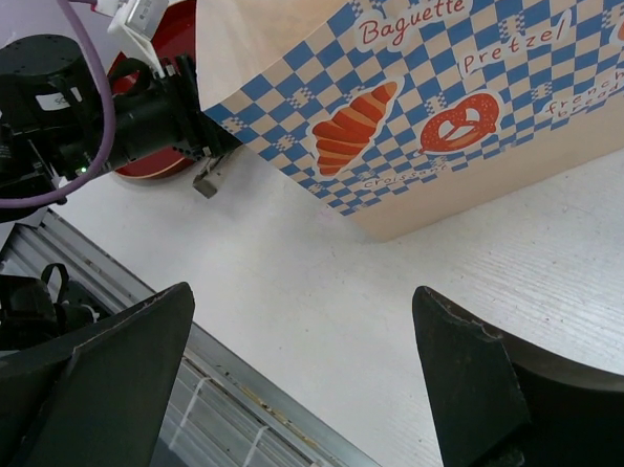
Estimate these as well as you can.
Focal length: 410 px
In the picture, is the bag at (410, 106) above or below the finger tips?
Above
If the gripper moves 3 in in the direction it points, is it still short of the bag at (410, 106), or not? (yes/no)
Yes
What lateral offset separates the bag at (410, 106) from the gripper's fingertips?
Right by 0.057 m
